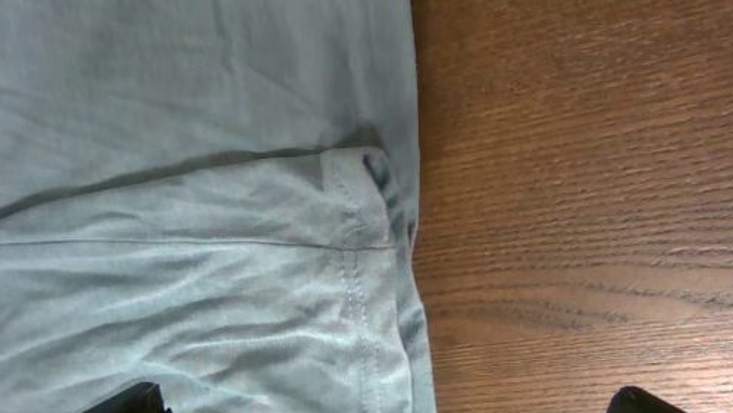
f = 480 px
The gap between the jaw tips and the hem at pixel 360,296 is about 86 mm.
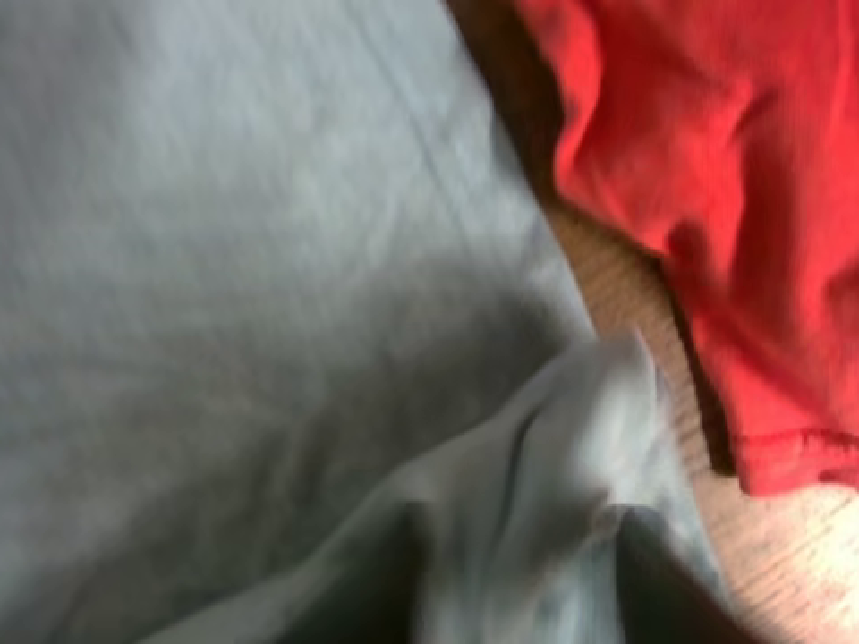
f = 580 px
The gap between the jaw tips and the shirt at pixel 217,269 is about 98 mm.
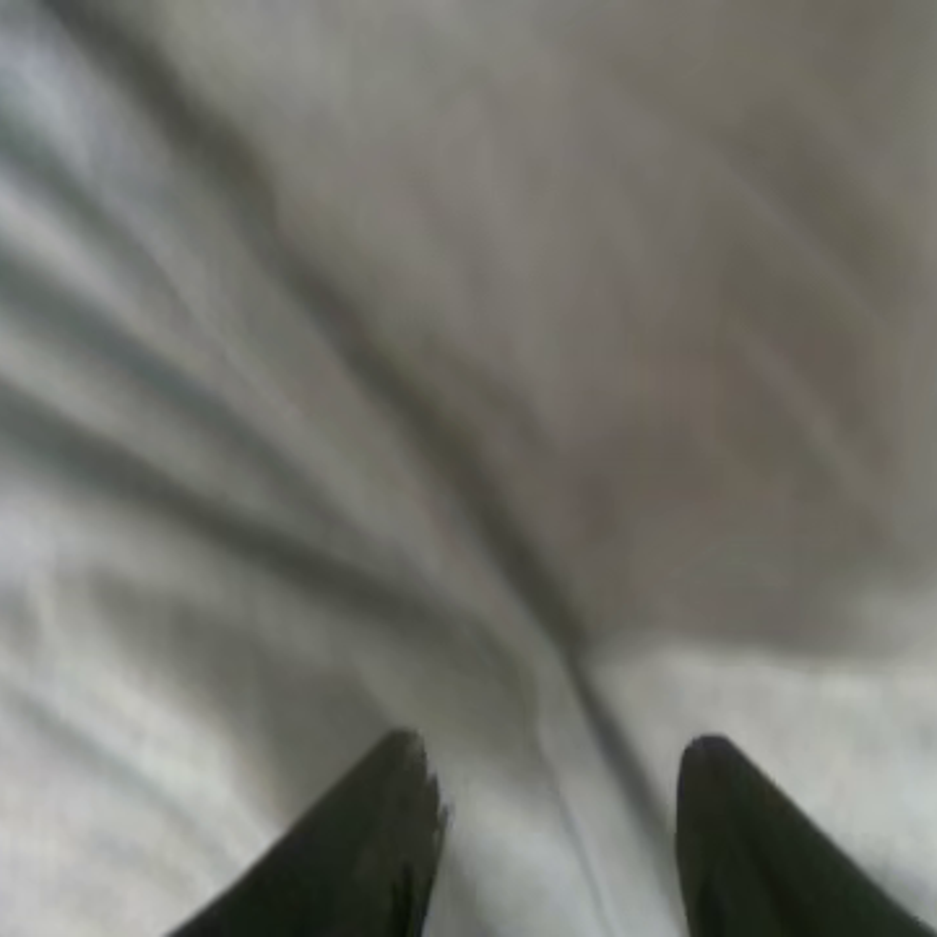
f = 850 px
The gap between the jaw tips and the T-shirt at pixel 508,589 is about 30 mm.
